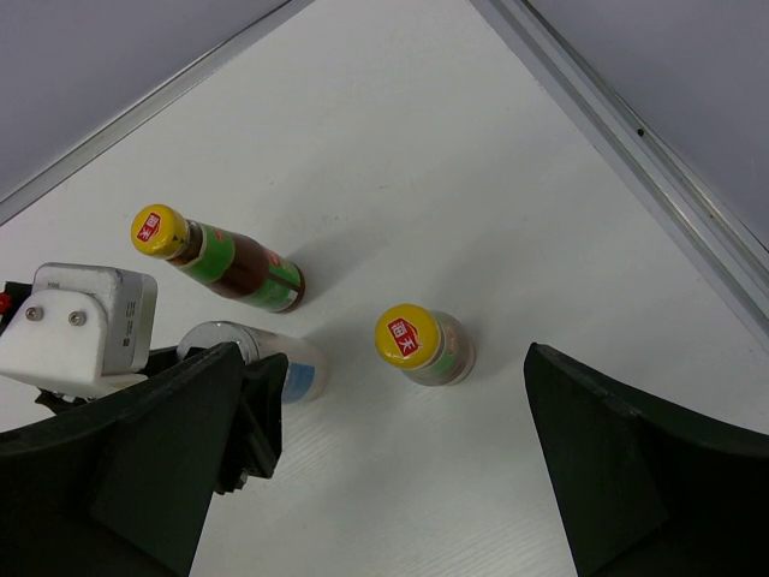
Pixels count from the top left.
Question: Should the hand be moved left or right to match up with the yellow lid @ (406, 335)? Answer in a sentence.
Answer: The lateral correction needed for the yellow lid @ (406, 335) is to the right.

Question: Still short of the yellow lid @ (406, 335) after the jaws advance 3.9 cm straight ahead? (Y/N)
Answer: Y

